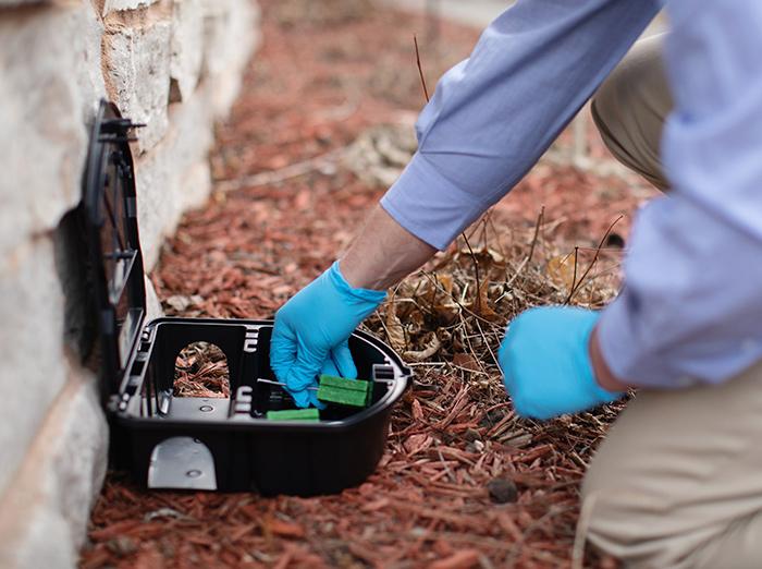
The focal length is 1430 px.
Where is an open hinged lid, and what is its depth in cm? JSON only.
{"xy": [113, 242], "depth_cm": 128.0}
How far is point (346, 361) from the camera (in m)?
1.437
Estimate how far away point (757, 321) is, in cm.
112.1
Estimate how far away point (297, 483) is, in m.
1.285
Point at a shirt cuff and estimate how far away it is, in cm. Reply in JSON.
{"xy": [430, 204], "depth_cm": 137.1}
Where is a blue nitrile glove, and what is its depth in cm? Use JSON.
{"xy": [318, 333], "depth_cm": 139.3}
